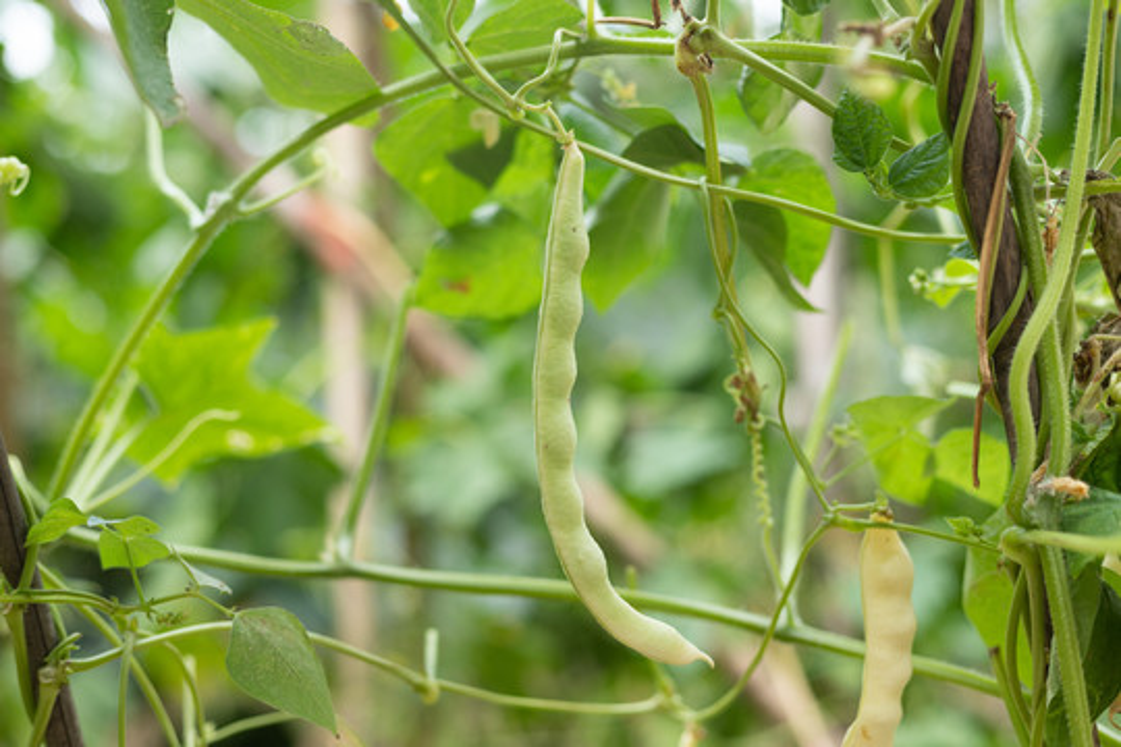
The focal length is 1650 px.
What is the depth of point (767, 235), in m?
0.497
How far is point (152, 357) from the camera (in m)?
0.634
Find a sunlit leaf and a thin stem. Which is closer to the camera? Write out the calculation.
Sunlit leaf: at (625, 235), depth ≈ 52.9 cm
Thin stem: at (540, 594), depth ≈ 48.0 cm
Compare the depths: 48.0 < 52.9
Closer to the camera: thin stem
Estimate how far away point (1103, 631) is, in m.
0.410
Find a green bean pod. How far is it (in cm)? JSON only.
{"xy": [563, 432], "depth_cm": 39.2}
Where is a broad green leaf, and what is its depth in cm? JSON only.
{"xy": [214, 401], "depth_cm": 63.7}
